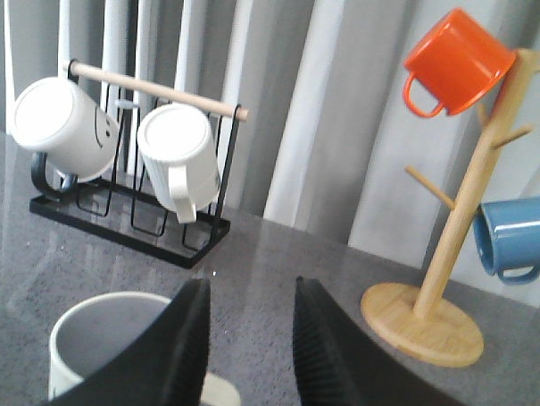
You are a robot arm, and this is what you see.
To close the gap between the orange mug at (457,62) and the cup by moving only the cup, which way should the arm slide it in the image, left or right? Right
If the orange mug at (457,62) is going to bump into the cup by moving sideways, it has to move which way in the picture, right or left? Left
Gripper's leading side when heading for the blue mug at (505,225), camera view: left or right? Right
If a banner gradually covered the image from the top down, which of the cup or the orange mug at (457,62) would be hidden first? The orange mug
